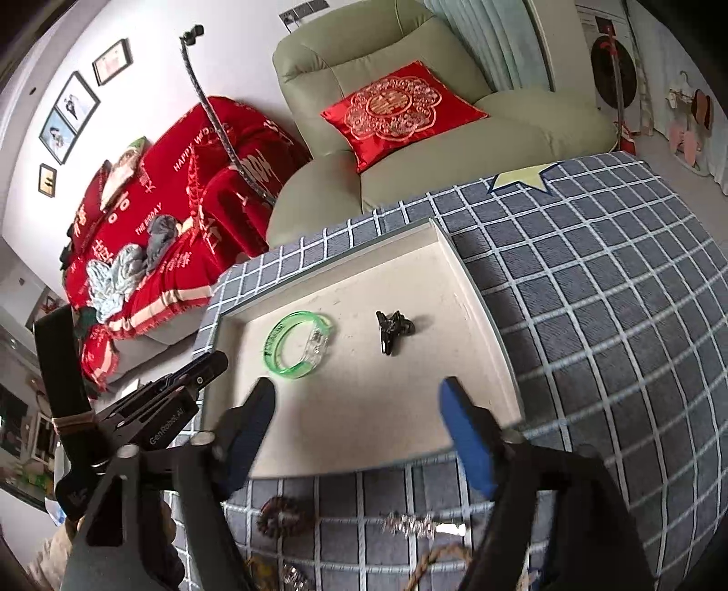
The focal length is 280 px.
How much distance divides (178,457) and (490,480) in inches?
3.57

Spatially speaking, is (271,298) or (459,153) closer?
(271,298)

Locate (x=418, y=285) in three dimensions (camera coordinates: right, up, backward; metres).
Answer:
(0.060, 0.024, -0.265)

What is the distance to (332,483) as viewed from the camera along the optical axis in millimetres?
194

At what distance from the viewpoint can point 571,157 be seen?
0.41 metres

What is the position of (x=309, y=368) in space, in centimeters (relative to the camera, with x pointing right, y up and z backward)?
(-4.4, -5.6, -26.1)

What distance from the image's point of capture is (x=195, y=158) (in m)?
0.74

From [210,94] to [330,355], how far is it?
5.364 ft

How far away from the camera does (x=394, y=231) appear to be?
277mm

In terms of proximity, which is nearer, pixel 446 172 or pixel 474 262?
pixel 474 262

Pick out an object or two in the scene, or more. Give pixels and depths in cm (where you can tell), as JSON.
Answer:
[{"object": "cream tray", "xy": [478, 300], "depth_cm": 19.8}, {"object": "silvery chain", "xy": [419, 525]}, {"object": "black hair clip", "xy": [391, 330], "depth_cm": 23.5}, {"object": "brown bead bracelet", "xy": [280, 518]}, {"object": "green bangle", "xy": [291, 346]}]

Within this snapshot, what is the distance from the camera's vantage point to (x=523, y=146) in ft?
1.50

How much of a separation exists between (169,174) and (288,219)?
3.743 ft

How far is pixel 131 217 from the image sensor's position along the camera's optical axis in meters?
1.24

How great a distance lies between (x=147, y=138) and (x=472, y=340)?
2027 millimetres

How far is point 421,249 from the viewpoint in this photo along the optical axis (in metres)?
0.29

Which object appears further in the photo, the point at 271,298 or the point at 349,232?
the point at 349,232

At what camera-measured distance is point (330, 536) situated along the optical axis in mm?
167
